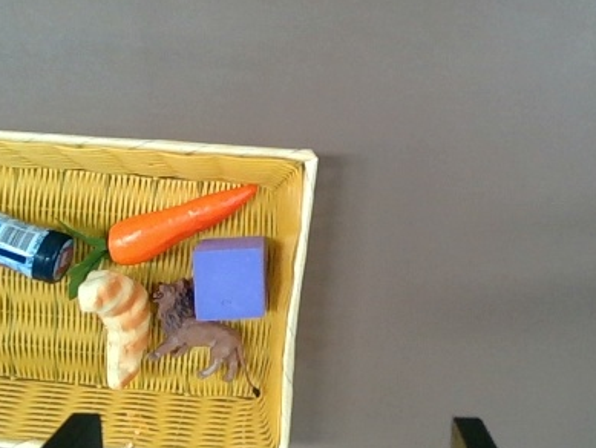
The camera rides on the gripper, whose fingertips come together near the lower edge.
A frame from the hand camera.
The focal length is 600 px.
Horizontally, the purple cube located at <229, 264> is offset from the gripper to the left.
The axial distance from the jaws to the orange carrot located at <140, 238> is 36.9 centimetres.
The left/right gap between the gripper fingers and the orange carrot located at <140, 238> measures 14.9 centimetres left.
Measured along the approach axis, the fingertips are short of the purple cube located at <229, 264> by 34.5 centimetres.
